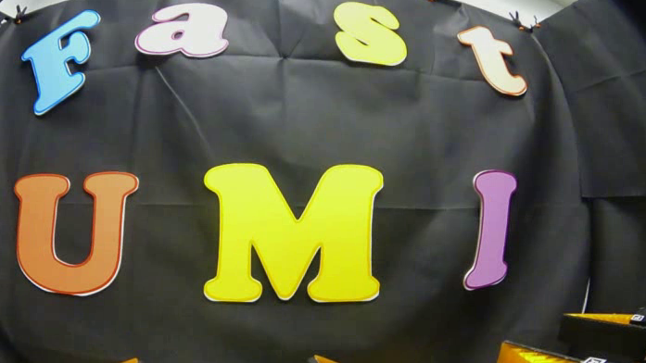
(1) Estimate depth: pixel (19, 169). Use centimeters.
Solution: 22.0 cm.
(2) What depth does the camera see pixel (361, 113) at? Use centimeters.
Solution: 36.3 cm.
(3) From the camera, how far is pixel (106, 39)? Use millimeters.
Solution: 280 mm.
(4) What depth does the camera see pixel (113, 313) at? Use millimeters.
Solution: 229 mm.
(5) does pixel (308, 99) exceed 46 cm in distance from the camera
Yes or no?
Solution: No.
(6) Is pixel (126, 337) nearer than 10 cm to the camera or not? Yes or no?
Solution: No.
